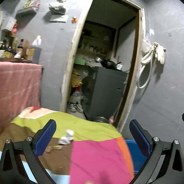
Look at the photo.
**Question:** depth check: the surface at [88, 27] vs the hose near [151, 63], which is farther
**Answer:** The surface at [88, 27]

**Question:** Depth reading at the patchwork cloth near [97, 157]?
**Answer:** 21.0 cm

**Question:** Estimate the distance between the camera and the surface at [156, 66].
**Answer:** 69.8 cm

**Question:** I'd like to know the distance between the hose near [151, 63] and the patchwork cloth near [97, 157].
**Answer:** 89.1 cm

